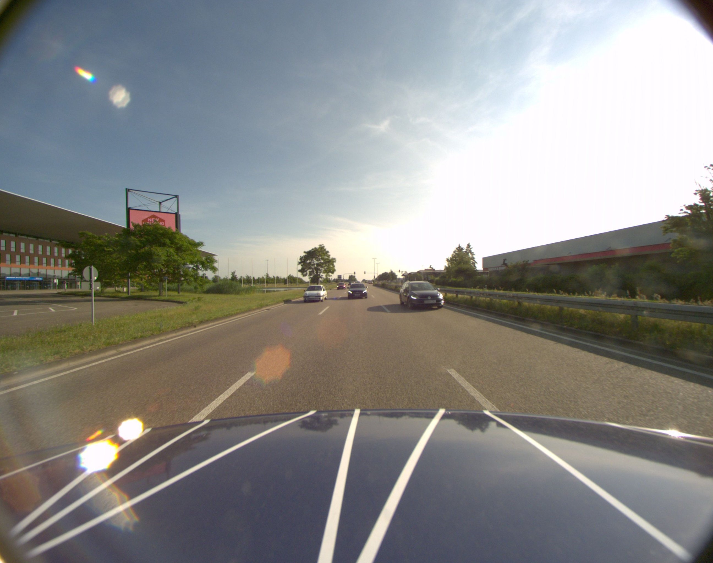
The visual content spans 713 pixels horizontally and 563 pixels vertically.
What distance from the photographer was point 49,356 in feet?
18.2

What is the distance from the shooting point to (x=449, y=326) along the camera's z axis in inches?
350

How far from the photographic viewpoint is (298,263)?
73.0 meters

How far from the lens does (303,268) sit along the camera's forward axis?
2823 inches

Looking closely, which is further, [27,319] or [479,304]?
[27,319]

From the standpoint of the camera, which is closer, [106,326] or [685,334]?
[685,334]

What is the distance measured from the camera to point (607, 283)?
2835 cm

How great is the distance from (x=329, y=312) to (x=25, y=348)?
33.2 ft

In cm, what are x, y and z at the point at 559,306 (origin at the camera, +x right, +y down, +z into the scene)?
(610, 67, 758)

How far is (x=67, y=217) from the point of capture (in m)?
70.9

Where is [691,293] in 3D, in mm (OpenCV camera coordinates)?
(28599, 752, 21430)

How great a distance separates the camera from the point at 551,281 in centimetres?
3667

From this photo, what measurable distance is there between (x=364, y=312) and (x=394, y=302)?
218 inches

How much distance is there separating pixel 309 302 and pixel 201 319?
32.1ft

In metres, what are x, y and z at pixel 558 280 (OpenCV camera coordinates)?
(28.65, -0.53, 35.73)

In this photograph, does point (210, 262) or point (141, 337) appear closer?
point (141, 337)

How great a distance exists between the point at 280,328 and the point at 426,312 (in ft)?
22.9

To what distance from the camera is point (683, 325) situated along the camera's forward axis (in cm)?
468

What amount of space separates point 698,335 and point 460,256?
77405 mm

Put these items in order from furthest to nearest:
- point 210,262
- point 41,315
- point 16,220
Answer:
point 16,220, point 210,262, point 41,315

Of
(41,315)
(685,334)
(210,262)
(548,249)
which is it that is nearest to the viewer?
(685,334)

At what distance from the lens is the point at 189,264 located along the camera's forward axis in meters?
33.1

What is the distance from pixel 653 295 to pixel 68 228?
134 metres
